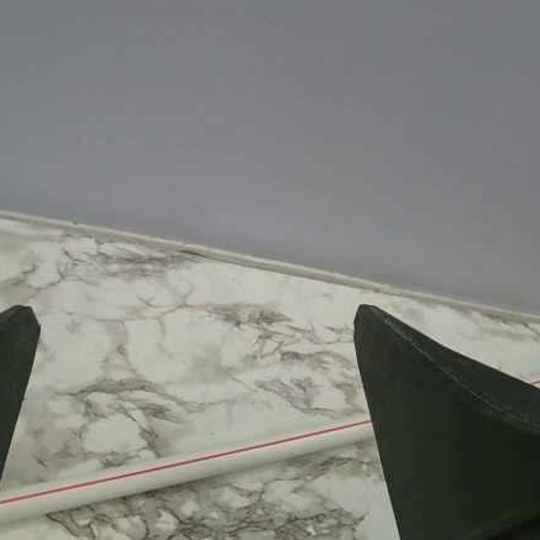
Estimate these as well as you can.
Q1. In the approach direction, what's the distance between the fingertips and the white pipe located at 185,468? (in mm)
A1. 75 mm

Q2. Does the end effector have to travel left to line up with the white pipe located at 185,468? Return a boolean.
A2. True

